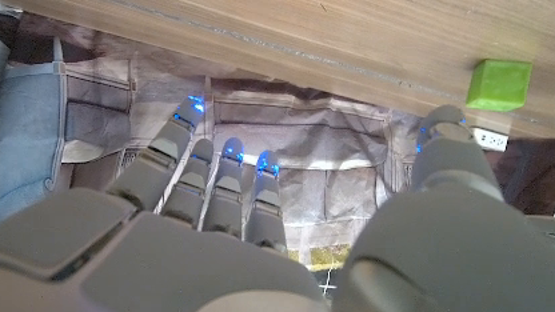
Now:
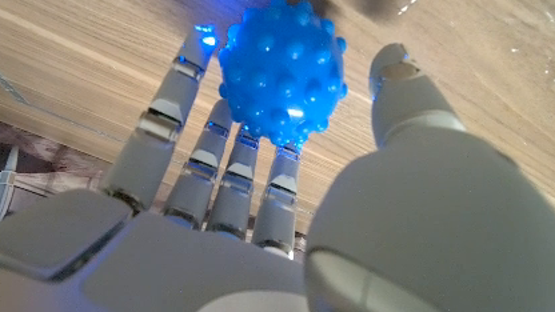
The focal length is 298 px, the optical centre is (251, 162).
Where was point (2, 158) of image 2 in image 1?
[48, 49]
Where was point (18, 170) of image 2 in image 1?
[65, 59]
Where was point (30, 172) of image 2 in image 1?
[75, 61]
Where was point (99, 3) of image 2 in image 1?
out of view
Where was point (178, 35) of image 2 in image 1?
out of view
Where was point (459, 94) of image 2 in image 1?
out of view
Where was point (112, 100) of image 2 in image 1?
out of view
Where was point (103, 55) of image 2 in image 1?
out of view
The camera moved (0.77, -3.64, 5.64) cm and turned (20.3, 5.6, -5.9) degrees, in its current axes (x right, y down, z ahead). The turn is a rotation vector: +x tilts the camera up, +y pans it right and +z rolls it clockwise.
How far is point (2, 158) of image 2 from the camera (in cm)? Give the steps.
Same point in image 1: (48, 49)
Lens distortion: small, but non-square pixels can throw off triangulation
Estimated depth ≈ 63.7 cm
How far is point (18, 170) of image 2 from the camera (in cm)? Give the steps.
Same point in image 1: (65, 59)
Lens distortion: small, but non-square pixels can throw off triangulation
Estimated depth ≈ 65.1 cm
